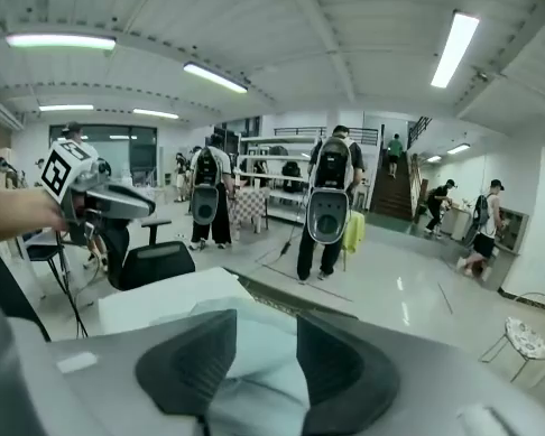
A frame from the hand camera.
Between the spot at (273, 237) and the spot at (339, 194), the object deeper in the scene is the spot at (273, 237).
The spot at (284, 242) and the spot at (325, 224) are 1.4 m apart.
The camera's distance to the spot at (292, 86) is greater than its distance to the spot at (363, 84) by 0.5 m.
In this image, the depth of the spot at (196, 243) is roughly 2.2 m.
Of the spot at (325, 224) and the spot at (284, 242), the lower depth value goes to the spot at (325, 224).
